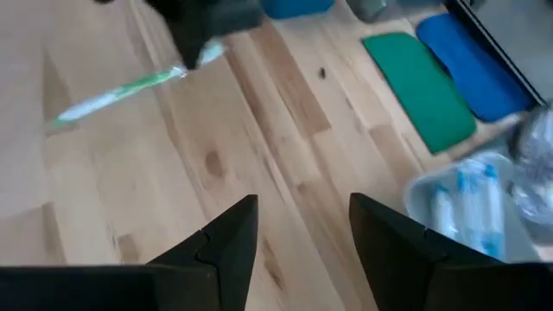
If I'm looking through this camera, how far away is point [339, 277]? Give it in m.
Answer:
Roughly 0.292 m.
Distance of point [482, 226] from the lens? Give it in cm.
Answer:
Roughly 25.6 cm.
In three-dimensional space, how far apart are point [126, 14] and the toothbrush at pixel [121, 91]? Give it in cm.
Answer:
Roughly 11.9 cm.
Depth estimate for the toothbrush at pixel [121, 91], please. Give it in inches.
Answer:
Roughly 12.6 in.
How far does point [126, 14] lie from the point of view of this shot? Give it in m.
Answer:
Roughly 0.360 m.
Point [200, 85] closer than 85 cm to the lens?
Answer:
Yep.
